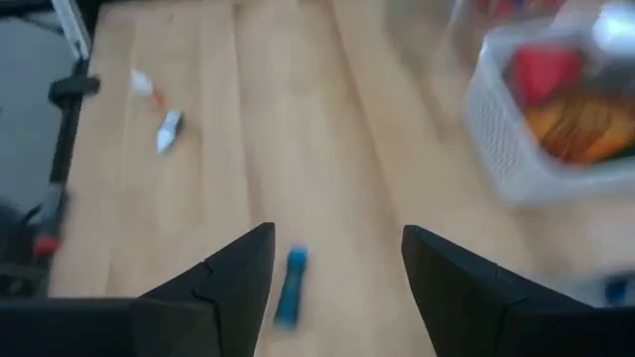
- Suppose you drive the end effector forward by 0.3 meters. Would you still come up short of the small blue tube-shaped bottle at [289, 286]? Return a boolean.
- false
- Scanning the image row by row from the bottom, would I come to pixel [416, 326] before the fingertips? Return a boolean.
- True.
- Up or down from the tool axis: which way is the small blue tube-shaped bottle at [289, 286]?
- Move down.
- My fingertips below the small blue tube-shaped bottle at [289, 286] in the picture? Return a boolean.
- False.
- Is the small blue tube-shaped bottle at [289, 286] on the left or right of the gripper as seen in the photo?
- Left, I think.
